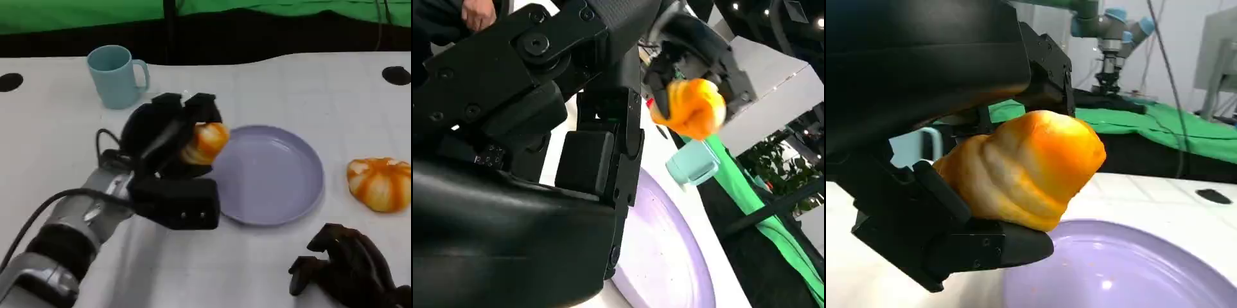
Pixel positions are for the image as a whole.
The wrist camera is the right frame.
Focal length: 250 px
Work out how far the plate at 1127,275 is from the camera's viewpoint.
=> 24.3 cm
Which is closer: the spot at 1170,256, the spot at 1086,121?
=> the spot at 1170,256
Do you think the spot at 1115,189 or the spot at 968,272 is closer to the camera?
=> the spot at 968,272
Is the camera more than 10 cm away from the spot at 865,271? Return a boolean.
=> true
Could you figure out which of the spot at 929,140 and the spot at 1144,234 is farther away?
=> the spot at 929,140
